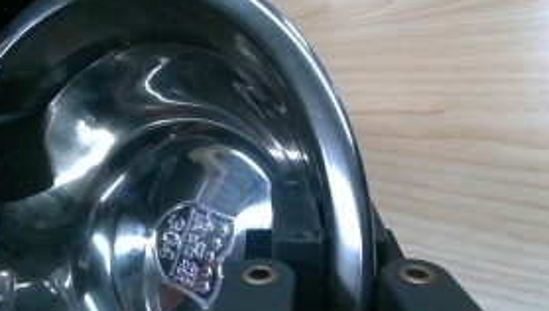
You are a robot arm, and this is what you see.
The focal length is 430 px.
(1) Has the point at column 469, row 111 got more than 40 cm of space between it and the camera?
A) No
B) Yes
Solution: A)
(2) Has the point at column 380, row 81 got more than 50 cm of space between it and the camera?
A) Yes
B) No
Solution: B)
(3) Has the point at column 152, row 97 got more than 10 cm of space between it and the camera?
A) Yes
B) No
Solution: A)
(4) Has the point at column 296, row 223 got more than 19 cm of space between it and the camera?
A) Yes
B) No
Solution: B)
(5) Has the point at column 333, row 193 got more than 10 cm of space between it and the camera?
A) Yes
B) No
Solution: B)
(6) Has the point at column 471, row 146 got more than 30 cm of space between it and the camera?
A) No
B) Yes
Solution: A)
